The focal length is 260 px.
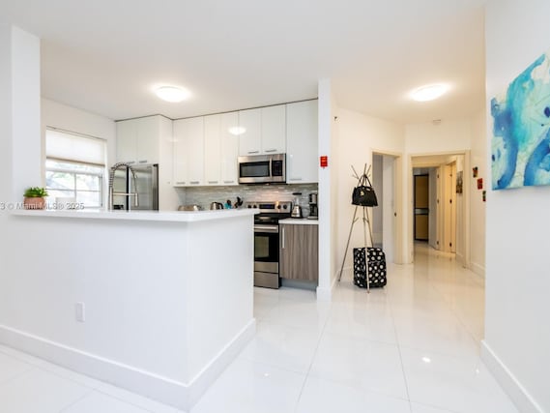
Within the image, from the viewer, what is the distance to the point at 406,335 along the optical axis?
7.17 ft

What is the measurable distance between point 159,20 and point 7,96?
4.37 ft

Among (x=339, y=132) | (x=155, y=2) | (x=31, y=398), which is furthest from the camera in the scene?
(x=339, y=132)

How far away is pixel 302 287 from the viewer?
3.44 m

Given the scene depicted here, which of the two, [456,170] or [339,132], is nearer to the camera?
[339,132]

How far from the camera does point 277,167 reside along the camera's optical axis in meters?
3.72

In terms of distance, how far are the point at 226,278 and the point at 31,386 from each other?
129 centimetres

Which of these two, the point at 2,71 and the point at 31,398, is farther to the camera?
the point at 2,71

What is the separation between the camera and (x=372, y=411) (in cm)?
136

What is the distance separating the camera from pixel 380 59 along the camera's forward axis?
2.57 metres

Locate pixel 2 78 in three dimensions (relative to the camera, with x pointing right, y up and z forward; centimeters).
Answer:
(-216, 101, 200)

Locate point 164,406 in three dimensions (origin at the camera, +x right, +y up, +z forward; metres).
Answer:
(-0.59, -1.08, 1.38)

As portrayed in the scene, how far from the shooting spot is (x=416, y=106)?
3.81 m

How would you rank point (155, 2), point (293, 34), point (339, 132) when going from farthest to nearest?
point (339, 132)
point (293, 34)
point (155, 2)

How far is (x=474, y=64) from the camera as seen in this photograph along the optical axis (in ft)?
8.75

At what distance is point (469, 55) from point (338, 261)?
2.86 m

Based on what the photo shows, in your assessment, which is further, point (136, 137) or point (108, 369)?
point (136, 137)

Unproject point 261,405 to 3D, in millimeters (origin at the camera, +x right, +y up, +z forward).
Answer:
(-75, -1077, 1393)

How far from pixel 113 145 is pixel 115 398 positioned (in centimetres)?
397

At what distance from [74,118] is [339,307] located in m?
4.42

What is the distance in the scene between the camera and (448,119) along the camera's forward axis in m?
4.40

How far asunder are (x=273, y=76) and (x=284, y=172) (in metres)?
1.27

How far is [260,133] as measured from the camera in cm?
386
